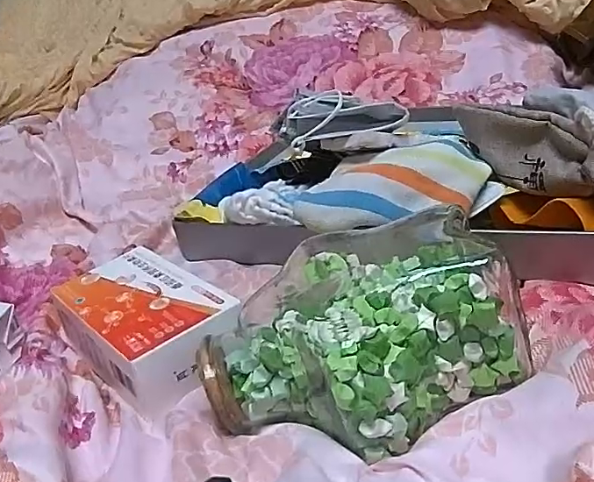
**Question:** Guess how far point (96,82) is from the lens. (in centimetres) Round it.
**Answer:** 88 centimetres

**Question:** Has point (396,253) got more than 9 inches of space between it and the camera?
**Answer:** Yes

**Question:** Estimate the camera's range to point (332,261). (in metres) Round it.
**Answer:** 0.37 metres

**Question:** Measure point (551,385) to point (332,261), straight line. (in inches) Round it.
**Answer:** 6 inches

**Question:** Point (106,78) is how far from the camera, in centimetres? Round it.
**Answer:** 88 centimetres

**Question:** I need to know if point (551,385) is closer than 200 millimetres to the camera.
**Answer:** No

